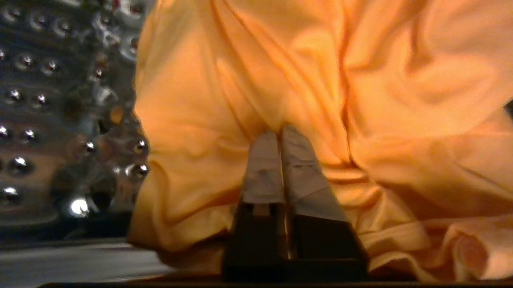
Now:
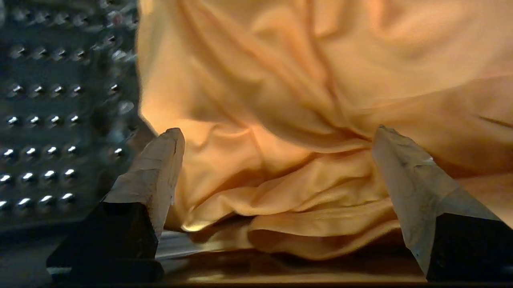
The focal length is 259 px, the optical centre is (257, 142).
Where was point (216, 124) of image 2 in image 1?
[223, 135]
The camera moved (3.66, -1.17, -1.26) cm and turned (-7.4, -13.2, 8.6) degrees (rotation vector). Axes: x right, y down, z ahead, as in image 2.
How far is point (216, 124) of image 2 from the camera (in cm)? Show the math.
Same point in image 1: (223, 135)
Lens distortion: small
Without the rotation = (223, 135) rotated by (7.4, 13.2, -8.6) degrees = (280, 102)
Shift in x = 280 - 216 = 64 px
Pixels from centre = 280 - 257 = 23 px
Depth = (focal length · move right - pixels from centre · move ahead) / shift = (259 · 3.66 - 23 · (-1.26)) / 64 = (947.94 - (-28.98)) / 64 = 976.92 / 64 = 15.3 cm
